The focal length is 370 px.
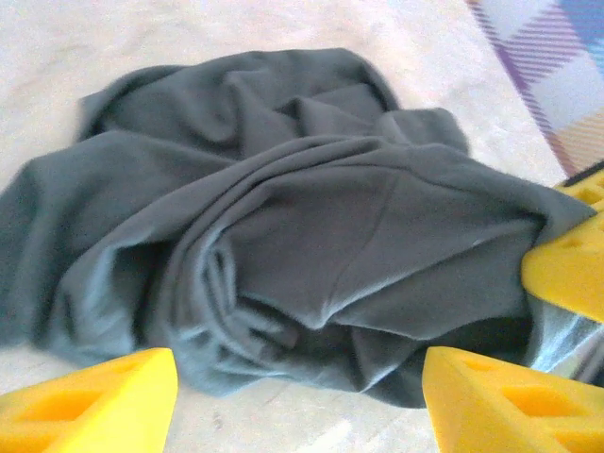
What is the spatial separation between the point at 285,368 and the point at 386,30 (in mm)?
419

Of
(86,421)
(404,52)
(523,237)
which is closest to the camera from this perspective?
(86,421)

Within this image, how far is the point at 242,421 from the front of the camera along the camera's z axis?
8.92 inches

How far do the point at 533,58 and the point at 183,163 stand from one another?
634mm

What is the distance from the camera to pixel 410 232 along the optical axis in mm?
137

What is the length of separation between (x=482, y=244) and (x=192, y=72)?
0.239 meters

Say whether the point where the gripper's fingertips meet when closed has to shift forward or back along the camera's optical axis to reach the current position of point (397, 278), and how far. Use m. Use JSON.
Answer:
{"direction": "forward", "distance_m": 0.046}

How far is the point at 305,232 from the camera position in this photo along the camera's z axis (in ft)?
0.510

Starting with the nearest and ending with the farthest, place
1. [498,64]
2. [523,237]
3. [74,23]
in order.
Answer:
[523,237] → [74,23] → [498,64]

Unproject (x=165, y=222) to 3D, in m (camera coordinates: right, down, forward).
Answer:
(-0.058, -0.002, 0.165)

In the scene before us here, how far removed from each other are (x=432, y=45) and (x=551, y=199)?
44.5 cm

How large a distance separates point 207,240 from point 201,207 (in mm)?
15

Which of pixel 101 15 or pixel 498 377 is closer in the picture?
pixel 498 377

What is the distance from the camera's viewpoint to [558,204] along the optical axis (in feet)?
0.386

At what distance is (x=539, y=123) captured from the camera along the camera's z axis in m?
0.617

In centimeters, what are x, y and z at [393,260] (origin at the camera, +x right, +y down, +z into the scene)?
(3.6, 1.2, 13.8)

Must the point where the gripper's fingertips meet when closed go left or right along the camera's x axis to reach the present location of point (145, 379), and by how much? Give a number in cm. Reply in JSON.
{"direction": "left", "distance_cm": 3.2}

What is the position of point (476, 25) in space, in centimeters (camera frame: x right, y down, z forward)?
(27.8, -31.4, 56.8)

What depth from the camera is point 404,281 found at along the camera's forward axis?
0.464 feet

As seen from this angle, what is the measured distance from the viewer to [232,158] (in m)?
0.264

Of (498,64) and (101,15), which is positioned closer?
(101,15)

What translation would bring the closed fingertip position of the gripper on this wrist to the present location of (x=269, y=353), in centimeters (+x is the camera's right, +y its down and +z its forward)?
(-1.5, 2.9, 9.6)

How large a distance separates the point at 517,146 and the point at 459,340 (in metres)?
0.454

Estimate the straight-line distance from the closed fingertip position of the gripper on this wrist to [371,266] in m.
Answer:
0.059

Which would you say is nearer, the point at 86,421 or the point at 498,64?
the point at 86,421

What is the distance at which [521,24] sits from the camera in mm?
596

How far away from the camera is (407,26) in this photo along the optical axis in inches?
18.56
